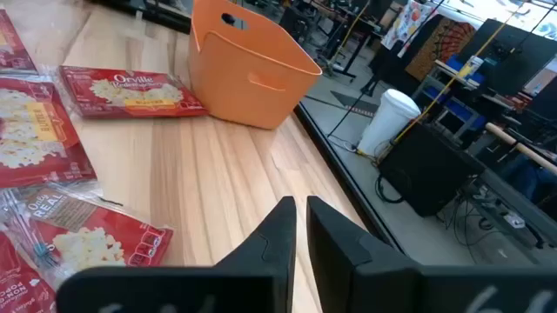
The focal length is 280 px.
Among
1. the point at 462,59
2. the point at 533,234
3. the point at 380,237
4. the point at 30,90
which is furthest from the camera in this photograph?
the point at 462,59

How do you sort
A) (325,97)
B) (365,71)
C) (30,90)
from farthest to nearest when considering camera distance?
(365,71) → (325,97) → (30,90)

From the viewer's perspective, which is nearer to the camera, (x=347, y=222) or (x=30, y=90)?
(x=347, y=222)

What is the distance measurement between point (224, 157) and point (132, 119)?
0.392ft

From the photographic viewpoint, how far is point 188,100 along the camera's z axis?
15.85 inches

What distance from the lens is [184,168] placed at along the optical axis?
0.318 m

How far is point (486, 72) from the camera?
2.503 meters

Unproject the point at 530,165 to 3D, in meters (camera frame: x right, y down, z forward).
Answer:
(2.152, 0.063, 2.361)

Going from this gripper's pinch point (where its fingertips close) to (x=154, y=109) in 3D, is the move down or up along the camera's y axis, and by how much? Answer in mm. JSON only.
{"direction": "up", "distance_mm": 81}

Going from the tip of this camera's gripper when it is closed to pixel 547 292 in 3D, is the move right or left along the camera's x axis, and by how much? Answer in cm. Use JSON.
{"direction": "right", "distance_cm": 2.4}

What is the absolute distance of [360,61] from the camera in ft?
15.896

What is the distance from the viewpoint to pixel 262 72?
381 millimetres

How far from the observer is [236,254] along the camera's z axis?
6.3 centimetres

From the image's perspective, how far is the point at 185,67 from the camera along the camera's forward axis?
1.714 ft

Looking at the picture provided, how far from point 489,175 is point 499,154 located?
0.205 meters

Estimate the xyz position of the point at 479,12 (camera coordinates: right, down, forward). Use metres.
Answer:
(2.479, -1.782, 3.408)

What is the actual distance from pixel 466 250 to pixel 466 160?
75.1cm

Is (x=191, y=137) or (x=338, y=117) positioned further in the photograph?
(x=338, y=117)

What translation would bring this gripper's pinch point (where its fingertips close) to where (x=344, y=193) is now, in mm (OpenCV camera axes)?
(93, 35, 321)

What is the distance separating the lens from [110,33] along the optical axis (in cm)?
49.4

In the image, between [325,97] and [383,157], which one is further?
[325,97]

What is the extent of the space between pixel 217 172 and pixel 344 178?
8.14 inches

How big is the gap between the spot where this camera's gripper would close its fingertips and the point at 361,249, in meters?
0.045

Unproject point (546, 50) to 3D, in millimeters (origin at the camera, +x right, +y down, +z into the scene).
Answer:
(2068, -824, 2144)

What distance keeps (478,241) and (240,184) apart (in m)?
2.870

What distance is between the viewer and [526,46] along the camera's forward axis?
7.370ft

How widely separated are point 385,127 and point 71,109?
270.5cm
